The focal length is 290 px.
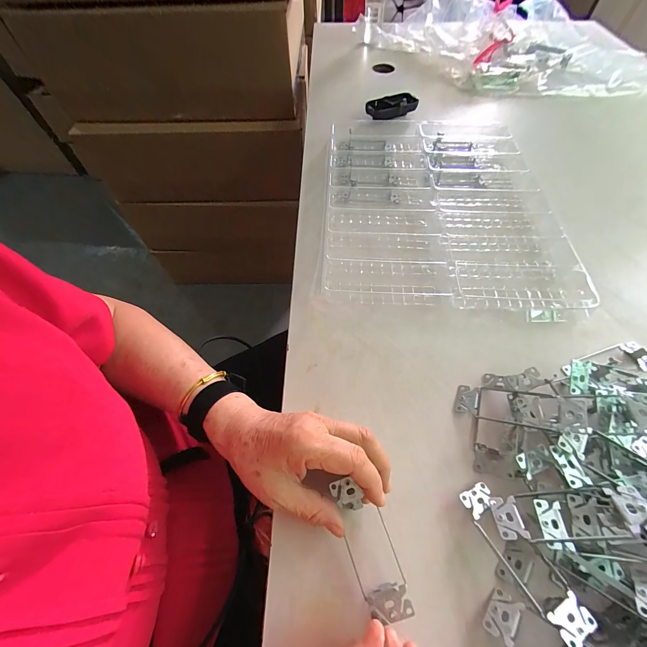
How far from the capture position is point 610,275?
409mm

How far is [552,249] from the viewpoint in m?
0.416

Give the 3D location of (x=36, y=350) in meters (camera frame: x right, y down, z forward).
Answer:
(-0.187, 0.017, 0.192)

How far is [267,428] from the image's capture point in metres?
0.255

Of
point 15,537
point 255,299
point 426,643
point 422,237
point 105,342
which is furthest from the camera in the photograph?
point 255,299

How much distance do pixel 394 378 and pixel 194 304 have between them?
4.064 feet

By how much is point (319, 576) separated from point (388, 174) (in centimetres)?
56.0

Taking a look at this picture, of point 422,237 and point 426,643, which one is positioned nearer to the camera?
point 426,643

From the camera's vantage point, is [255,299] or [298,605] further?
[255,299]

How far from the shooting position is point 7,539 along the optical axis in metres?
0.145

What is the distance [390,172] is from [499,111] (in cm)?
38.7

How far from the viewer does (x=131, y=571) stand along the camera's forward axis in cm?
20.0

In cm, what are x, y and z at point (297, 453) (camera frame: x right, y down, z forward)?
(-2.0, 10.2, 23.2)

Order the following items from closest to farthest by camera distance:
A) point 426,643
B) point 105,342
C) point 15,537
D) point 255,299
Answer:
1. point 15,537
2. point 426,643
3. point 105,342
4. point 255,299

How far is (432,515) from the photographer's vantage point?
26.9cm

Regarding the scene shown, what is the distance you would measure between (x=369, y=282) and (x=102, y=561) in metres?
0.365

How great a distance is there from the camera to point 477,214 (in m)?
0.458

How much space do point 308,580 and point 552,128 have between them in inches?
35.36

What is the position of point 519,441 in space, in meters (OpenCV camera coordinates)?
(0.196, 0.117, 0.294)

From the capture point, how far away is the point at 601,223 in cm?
46.9

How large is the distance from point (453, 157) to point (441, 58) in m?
0.416

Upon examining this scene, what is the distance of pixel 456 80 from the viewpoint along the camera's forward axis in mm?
708
